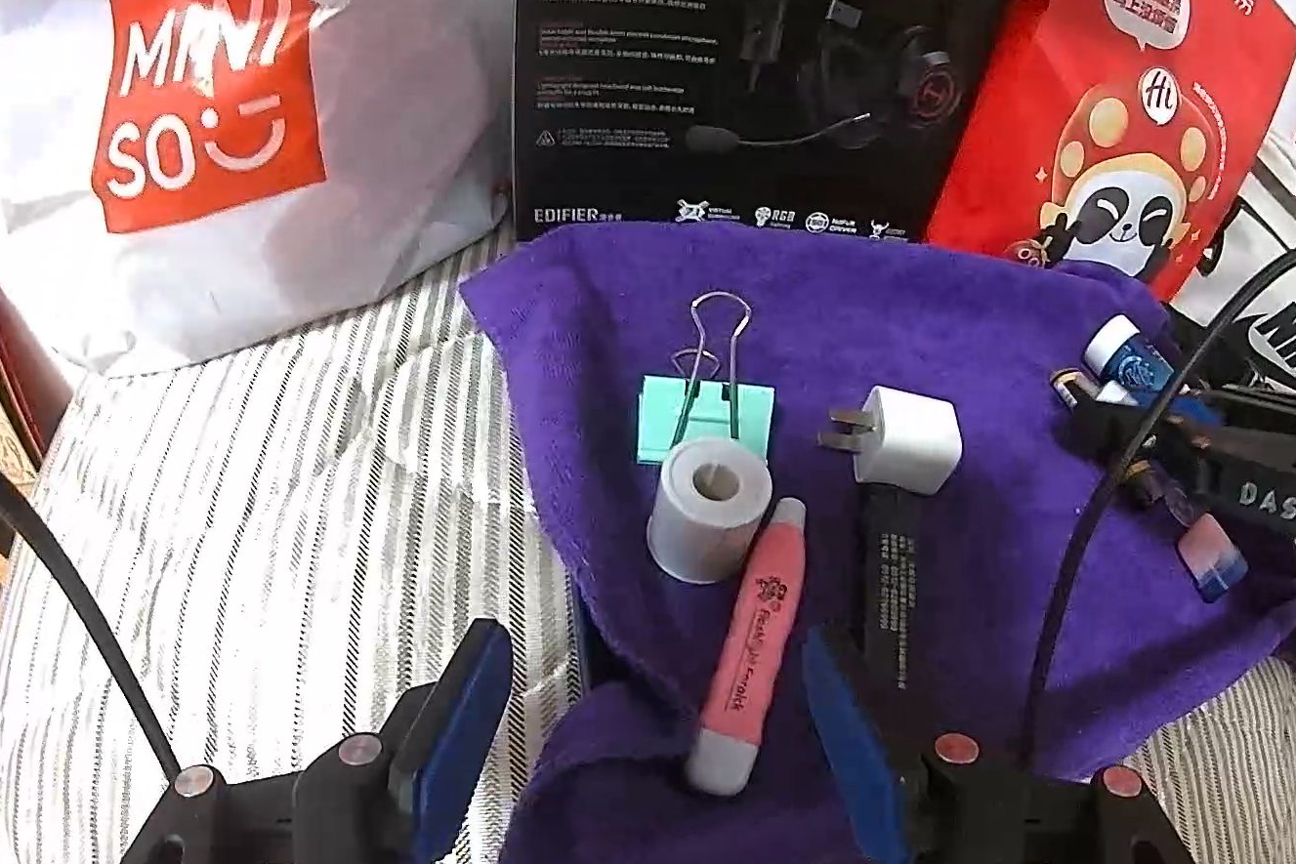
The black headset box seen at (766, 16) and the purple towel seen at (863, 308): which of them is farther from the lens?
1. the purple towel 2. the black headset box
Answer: 1. the purple towel
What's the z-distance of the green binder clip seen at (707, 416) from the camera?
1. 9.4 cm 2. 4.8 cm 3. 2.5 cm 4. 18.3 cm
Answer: 4. 18.3 cm
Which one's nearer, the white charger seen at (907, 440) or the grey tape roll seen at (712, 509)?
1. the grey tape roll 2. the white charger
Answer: 1. the grey tape roll
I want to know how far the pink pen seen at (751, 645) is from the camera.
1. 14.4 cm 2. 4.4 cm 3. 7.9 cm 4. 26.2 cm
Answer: 1. 14.4 cm
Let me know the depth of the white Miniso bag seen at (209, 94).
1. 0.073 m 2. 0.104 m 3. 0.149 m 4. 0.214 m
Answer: 2. 0.104 m
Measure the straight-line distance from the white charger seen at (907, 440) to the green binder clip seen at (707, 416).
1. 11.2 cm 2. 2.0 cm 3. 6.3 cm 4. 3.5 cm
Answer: 3. 6.3 cm
